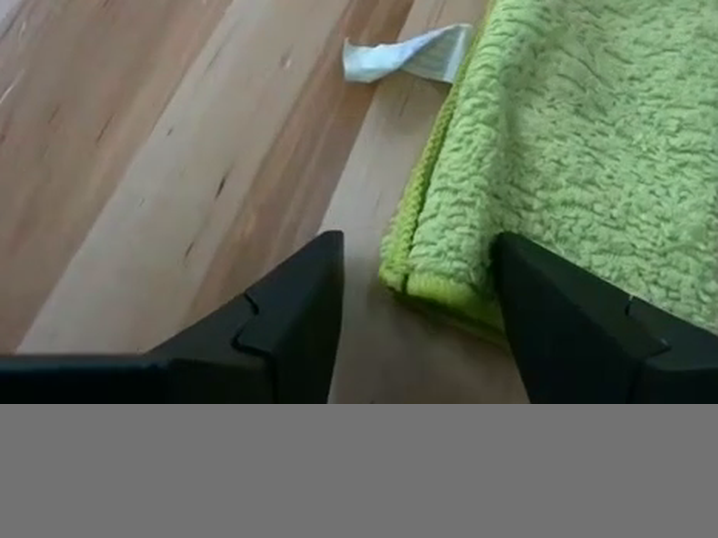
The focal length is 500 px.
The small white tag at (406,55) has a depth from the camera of 5 inches.
